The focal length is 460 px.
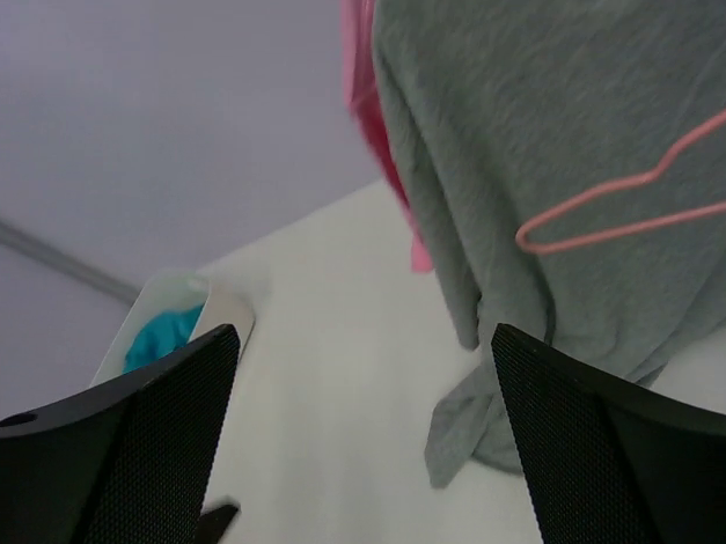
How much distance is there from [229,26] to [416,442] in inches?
21.91

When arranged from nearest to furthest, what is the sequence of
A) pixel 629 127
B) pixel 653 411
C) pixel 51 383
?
1. pixel 653 411
2. pixel 629 127
3. pixel 51 383

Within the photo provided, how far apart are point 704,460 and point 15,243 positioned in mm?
991

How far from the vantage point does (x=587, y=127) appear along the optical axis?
23.3 cm

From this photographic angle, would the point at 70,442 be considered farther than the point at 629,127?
No

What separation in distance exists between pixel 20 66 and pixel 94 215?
0.843 ft

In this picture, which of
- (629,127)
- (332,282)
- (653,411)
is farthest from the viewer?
(332,282)

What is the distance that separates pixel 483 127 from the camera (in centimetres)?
22.7

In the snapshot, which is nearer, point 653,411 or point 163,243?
point 653,411

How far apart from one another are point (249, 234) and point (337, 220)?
169 millimetres

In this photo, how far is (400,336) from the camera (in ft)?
2.07

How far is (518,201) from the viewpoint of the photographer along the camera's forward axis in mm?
261

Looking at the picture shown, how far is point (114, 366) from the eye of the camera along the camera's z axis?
2.540 ft

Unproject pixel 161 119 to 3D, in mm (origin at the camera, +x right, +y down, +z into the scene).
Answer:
(-285, -215, 642)

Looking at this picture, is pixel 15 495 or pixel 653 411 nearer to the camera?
pixel 15 495

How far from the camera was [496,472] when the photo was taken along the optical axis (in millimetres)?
482

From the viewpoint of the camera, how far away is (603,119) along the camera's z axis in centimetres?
23.0

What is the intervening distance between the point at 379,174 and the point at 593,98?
1.839 feet

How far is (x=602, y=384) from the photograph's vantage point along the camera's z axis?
9.4cm

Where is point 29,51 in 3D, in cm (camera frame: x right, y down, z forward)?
(-40.5, -26.8, 55.3)

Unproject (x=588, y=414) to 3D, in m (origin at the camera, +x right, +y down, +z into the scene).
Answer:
(0.043, 0.027, 0.086)

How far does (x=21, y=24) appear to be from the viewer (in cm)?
53.1

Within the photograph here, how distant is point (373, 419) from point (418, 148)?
435 millimetres
